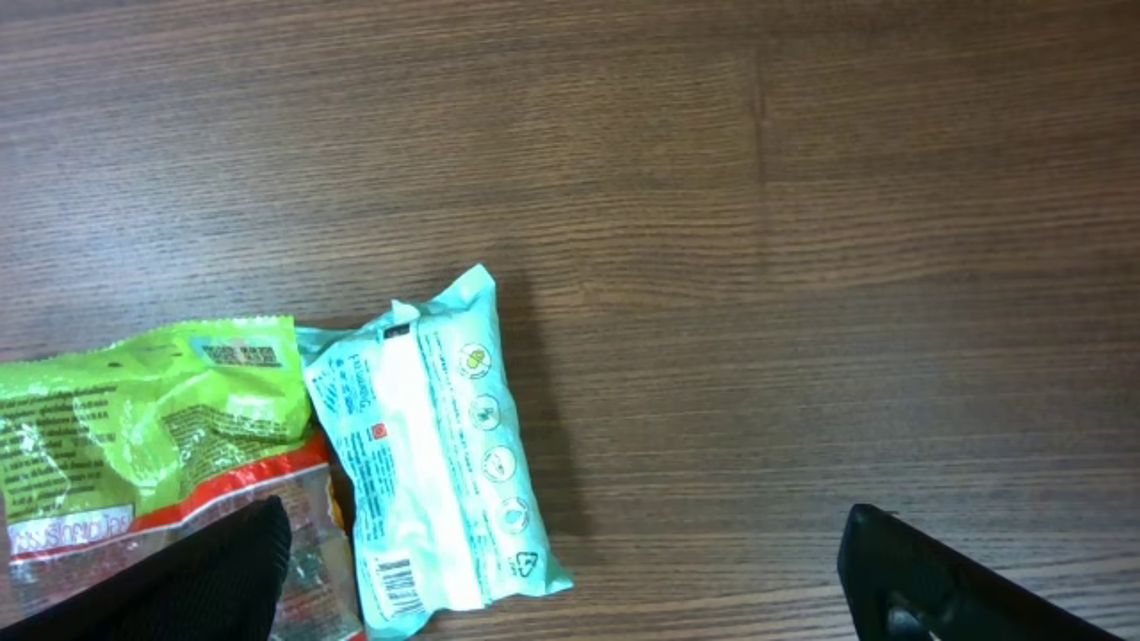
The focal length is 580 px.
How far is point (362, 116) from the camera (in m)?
0.238
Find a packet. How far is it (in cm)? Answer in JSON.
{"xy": [405, 380], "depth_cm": 20.7}
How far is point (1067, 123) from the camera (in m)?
0.230
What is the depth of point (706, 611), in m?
0.232
